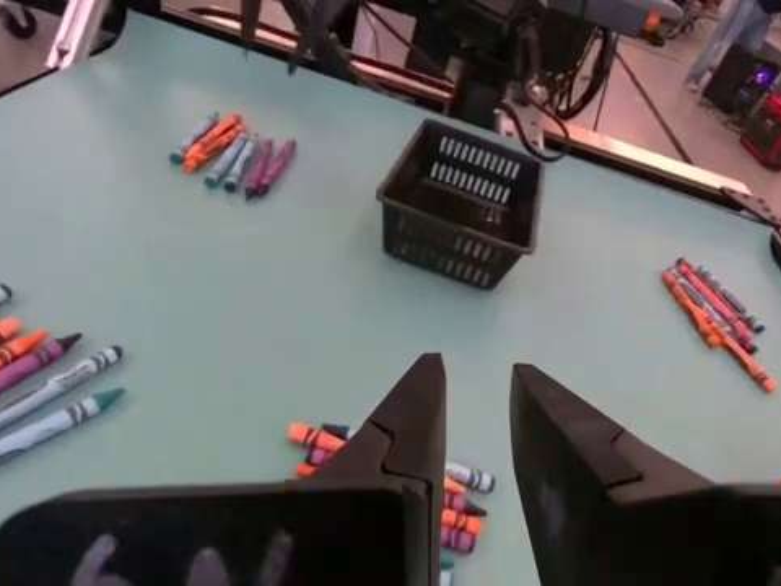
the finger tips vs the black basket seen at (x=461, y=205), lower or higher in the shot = Lower.
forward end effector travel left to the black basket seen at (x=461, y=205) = 37.7 centimetres.
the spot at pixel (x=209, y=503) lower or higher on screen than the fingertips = Lower.
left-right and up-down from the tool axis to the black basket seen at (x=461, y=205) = Right 0.9 centimetres; down 3.6 centimetres.
